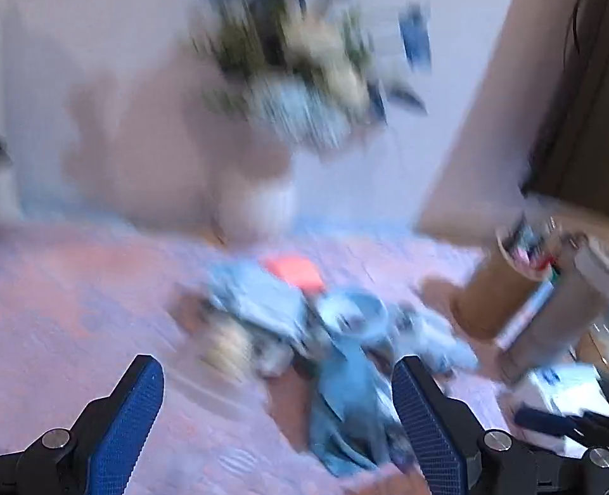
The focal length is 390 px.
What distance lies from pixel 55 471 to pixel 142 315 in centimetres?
30.2

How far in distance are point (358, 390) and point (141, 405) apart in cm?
20.8

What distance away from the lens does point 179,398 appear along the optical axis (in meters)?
0.287

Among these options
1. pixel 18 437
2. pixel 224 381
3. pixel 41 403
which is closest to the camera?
pixel 18 437

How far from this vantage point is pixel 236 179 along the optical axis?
41.4 centimetres

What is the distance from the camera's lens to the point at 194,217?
0.489 m

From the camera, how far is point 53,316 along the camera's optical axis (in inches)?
11.53

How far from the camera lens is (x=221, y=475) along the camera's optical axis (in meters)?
0.247

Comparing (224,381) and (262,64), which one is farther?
(262,64)

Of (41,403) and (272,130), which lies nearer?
(41,403)

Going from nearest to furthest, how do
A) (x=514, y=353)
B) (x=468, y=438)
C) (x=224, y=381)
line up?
(x=468, y=438) → (x=224, y=381) → (x=514, y=353)

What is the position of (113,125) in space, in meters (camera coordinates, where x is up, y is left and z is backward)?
(0.138, 0.210, -0.380)

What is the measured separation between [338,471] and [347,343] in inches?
4.27

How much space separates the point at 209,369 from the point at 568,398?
1.224 ft

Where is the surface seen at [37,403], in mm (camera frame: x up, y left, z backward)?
(-119, 202, -228)

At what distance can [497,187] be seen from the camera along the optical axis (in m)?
0.639

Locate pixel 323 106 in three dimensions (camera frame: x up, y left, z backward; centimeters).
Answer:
(13.5, -1.9, -35.5)

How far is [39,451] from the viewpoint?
0.197 feet

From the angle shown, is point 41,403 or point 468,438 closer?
point 468,438

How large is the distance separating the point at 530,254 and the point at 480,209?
27.4 centimetres

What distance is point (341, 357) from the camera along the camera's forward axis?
28.8cm

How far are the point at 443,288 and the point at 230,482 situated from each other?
387 millimetres

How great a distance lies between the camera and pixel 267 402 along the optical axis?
0.310 meters
